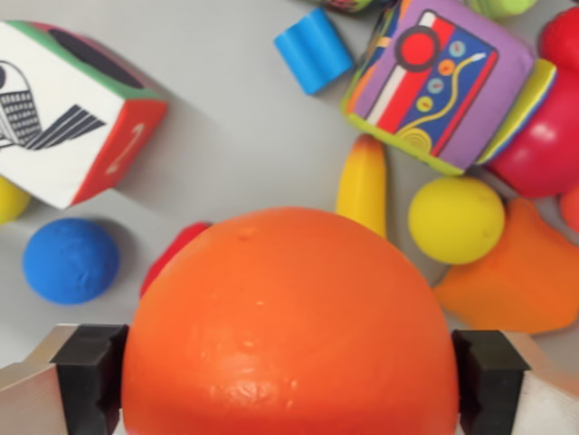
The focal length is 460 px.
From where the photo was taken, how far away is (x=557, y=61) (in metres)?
0.292

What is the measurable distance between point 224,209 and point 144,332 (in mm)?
265

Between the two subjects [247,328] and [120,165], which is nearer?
[247,328]

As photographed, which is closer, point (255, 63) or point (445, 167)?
point (445, 167)

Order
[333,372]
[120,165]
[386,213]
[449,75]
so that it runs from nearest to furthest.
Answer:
[333,372], [449,75], [120,165], [386,213]

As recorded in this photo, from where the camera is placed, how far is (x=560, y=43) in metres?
0.288

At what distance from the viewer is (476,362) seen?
95mm

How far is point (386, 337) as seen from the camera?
0.082m

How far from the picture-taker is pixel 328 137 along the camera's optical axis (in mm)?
336

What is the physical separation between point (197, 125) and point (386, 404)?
28.8cm

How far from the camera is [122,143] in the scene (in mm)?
281

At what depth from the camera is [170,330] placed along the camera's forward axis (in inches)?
3.31

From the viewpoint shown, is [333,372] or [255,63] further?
[255,63]

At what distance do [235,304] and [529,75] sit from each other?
25.5cm

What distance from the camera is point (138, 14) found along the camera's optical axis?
31.3 centimetres

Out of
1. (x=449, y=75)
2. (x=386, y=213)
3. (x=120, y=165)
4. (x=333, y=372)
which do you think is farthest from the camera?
(x=386, y=213)

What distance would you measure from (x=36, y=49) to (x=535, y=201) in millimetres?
344

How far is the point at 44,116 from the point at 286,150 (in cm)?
15.6

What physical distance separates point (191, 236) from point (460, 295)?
204mm

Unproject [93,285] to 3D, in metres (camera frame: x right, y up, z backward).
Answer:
(-0.139, -0.046, -0.316)

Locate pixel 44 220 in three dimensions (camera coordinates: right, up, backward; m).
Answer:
(-0.191, -0.001, -0.352)

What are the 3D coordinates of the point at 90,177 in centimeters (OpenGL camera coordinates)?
(-12.0, 2.5, -27.0)

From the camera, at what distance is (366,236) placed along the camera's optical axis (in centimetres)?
9.9
